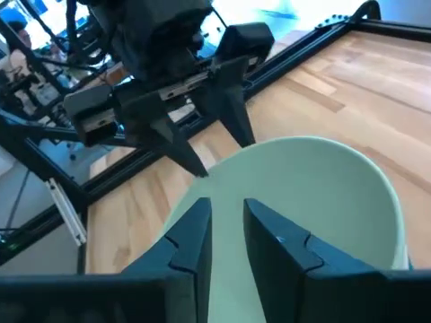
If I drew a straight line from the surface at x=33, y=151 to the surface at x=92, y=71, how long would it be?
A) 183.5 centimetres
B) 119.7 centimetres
B

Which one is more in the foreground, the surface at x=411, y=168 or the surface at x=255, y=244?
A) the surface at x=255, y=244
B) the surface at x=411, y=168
A

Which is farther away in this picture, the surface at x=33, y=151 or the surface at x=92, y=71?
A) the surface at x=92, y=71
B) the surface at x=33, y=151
A

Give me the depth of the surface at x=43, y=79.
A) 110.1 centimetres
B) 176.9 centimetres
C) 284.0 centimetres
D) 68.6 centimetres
B

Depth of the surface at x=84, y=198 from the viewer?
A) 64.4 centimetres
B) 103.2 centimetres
A

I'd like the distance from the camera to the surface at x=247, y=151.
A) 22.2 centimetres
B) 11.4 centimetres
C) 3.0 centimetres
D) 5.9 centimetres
A

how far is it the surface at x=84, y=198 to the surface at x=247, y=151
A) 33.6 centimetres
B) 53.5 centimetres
B

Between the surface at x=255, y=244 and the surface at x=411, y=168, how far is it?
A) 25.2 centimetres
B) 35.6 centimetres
B

